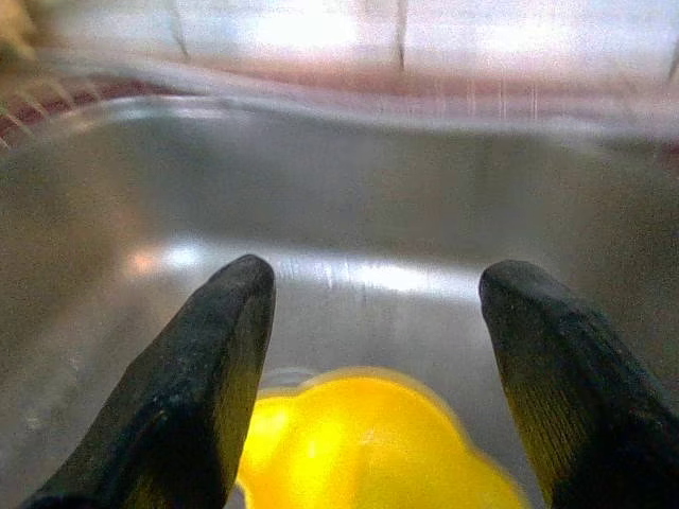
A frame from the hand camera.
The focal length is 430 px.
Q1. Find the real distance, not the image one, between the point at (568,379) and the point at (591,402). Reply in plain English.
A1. Straight-line distance, the point at (568,379) to the point at (591,402): 0.005 metres.

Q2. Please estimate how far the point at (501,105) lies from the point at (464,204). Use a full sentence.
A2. From the point at (501,105) to the point at (464,204) it is 0.072 metres.

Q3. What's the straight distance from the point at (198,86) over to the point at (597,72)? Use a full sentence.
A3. The 3D distance between the point at (198,86) and the point at (597,72) comes to 0.259 metres.

